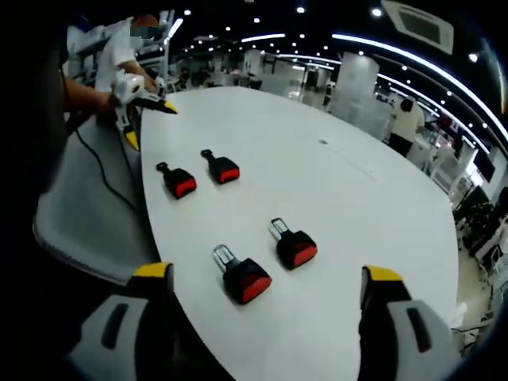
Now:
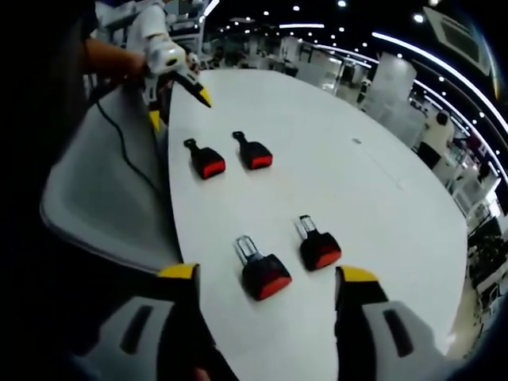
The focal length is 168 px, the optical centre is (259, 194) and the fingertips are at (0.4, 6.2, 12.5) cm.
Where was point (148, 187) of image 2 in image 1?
[128, 209]
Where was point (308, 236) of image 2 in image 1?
[282, 236]
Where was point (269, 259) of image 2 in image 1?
[246, 263]
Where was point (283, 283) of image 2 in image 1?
[264, 284]
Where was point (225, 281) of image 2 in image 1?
[209, 289]
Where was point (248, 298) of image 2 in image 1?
[233, 303]
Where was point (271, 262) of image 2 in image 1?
[248, 265]
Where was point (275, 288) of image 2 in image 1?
[256, 290]
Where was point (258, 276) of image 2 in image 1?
[238, 280]
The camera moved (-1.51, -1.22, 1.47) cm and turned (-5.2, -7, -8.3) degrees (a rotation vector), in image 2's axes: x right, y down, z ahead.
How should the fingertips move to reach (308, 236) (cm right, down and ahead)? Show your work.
Match in image 1: (282, 236)
Lens distortion: too large to triangulate
Estimated depth ≈ 23.6 cm
Right of the camera ≈ 7.2 cm
Down from the camera ≈ 6.2 cm
Offset = (right, down, depth) - fingertips = (7.2, 6.2, 23.6) - (0.4, 6.2, 12.5) = (6.8, 0.0, 11.1) cm
Between the fingers? no
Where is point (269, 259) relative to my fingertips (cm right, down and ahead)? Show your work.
Match in image 1: (246, 263)
Lens distortion: small
Without the rotation = (246, 263) rotated by (5.2, 7, 8.3) degrees = (258, 244)
Disparity in y = 244 - 259 = -15 px
Pixels from centre = 244 - 194 = 50 px
Depth = (focal length × move down - pixels from centre × move ahead) / disparity = (168 × (-1.22) - 50 × 1.47) / (-15) = (-204.96 - 73.5) / (-15) = -278.46 / (-15) = 18.6 cm
Right of the camera ≈ 1.2 cm
Down from the camera ≈ 7.6 cm
Offset = (right, down, depth) - fingertips = (1.2, 7.6, 18.6) - (0.4, 6.2, 12.5) = (0.8, 1.4, 6.1) cm
Between the fingers? no
